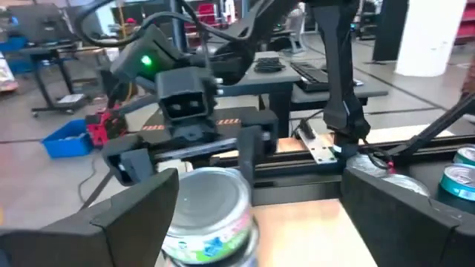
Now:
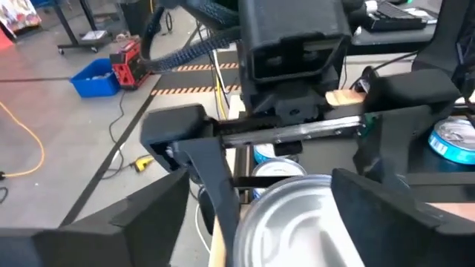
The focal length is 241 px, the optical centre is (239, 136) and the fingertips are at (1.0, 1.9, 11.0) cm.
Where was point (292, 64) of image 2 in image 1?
[188, 109]
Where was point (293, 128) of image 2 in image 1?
[196, 147]
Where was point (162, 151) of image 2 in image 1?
[116, 165]
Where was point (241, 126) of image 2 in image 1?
[166, 147]
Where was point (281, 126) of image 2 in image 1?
[190, 146]
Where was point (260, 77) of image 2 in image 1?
[173, 117]
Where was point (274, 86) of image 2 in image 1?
[180, 122]
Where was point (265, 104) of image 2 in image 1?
[177, 133]
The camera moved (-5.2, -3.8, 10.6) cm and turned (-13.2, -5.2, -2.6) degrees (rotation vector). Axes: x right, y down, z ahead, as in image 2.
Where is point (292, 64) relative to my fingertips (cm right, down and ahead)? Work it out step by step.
Same point in image 1: (188, 109)
Lens distortion: small
Without the rotation = (188, 109) rotated by (13.2, 5.2, 2.6) degrees = (211, 49)
Disparity in x = 211 - 292 = -81 px
Pixels from centre = 211 - 239 = -28 px
Depth = (focal length * move right - pixels from centre * move ahead) / disparity = (241 * (-5.2) - (-28) * 10.6) / (-81) = (-1253.2 - (-296.8)) / (-81) = -956.4 / (-81) = 11.8 cm
Right of the camera = (x - centre x) * depth / focal length = (292 - 239) * 11.8 / 241 = 2.6 cm
Down from the camera = (y - centre y) * depth / focal length = (64 - 136) * 11.8 / 241 = -3.5 cm
Offset = (right, down, depth) - fingertips = (2.6, -3.5, 11.8) - (1.0, 1.9, 11.0) = (1.6, -5.4, 0.8) cm
Between the fingers? no
